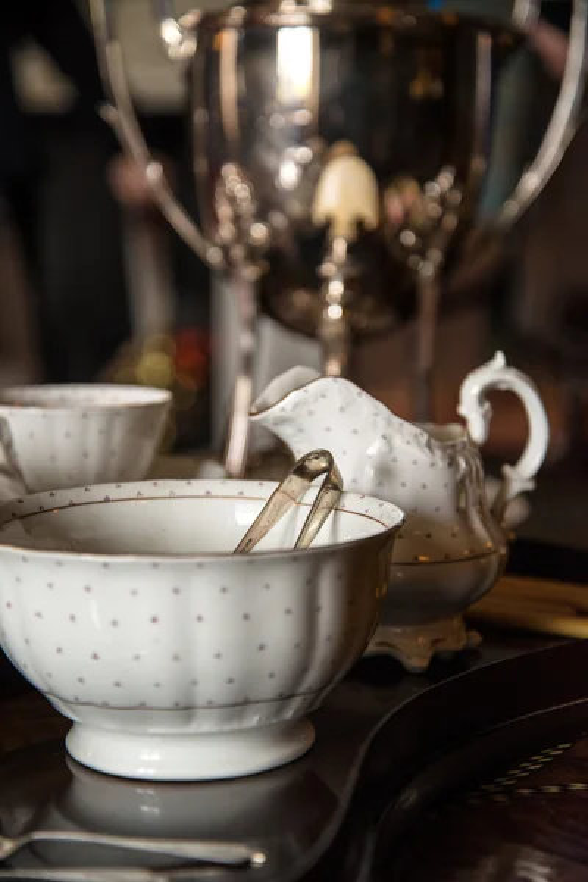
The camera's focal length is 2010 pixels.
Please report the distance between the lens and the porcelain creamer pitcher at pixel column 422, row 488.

Approximately 0.70 m.

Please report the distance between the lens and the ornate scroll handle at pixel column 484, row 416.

Approximately 0.74 m.

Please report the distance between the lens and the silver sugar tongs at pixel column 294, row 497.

Approximately 0.64 m.

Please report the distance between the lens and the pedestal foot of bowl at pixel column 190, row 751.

Approximately 0.59 m.

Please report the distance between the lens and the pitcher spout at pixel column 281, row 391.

Approximately 0.71 m.

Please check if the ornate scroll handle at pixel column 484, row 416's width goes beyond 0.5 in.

yep

